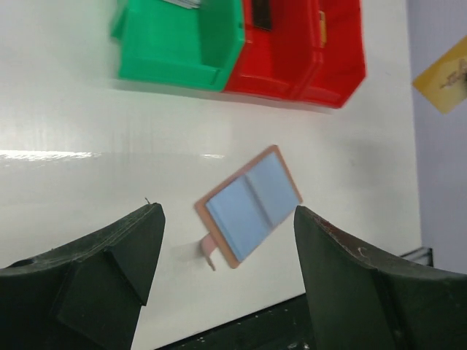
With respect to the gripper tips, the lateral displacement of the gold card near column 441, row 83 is 9.1 in right.
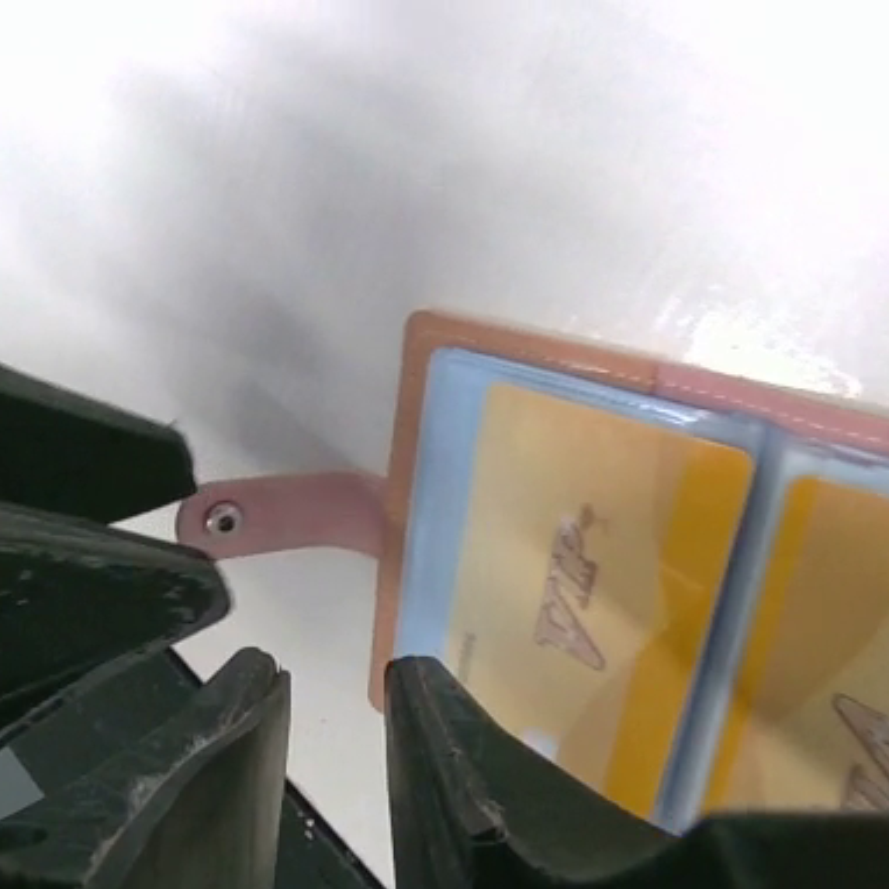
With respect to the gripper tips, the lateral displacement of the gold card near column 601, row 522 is 2.0 in right.
